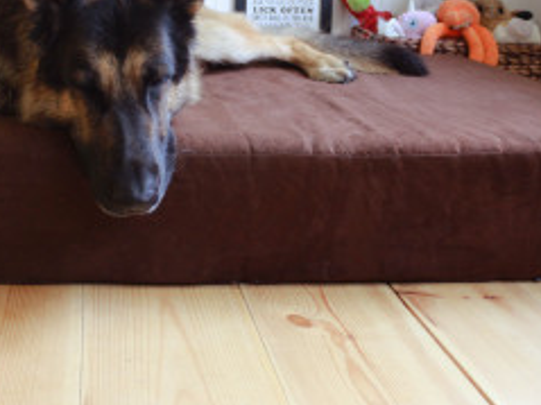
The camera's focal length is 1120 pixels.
The orange stuffed toy seen at [465, 28] and the german shepherd dog seen at [84, 46] sit about 4.3 ft from each other.
The span of the orange stuffed toy seen at [465, 28] from edge to edge is 0.5 ft.
Measured from the camera, the farther of the wicker basket seen at [505, 55] and the german shepherd dog seen at [84, 46] is the wicker basket.
